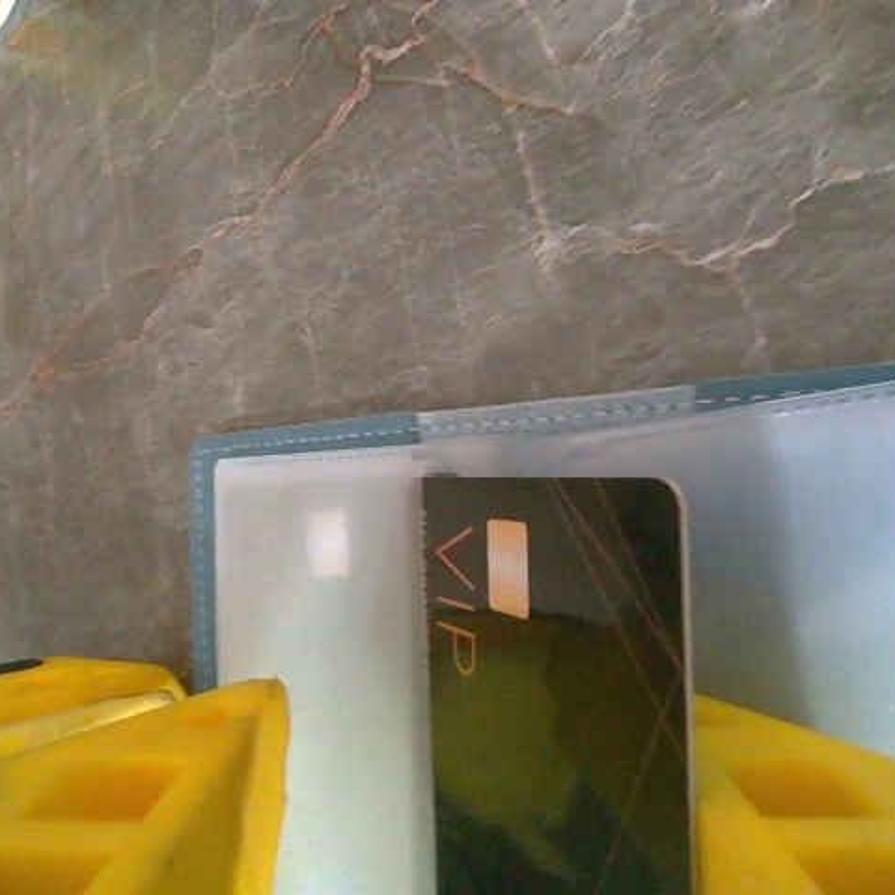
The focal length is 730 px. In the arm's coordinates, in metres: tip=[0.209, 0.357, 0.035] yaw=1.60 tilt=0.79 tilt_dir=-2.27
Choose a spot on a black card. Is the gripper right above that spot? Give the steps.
Black card: at (554, 634)
Going straight down, the gripper lands at: (452, 715)
Offset right in the image ≈ 0.020 m
Offset up in the image ≈ 0.014 m
Image right, in the arm's axes = (cos(yaw), sin(yaw)) = (cos(1.60), sin(1.60)) = (-0.029, 1.000)
Image up, in the arm's axes = (-sin(yaw), cos(yaw)) = (-1.000, -0.029)
Move = offset right × image right + offset up × image up = 0.020 × (-0.029, 1.000) + 0.014 × (-1.000, -0.029) = (-0.015, 0.020) m
Goal = tip + move = (0.209, 0.357) + (-0.015, 0.020) = (0.194, 0.377) m
Length of the move = √((-0.015)² + 0.020²) = 0.025 m
Lined up (within 0.02 m)? 0.025 ≥ 0.02, so no
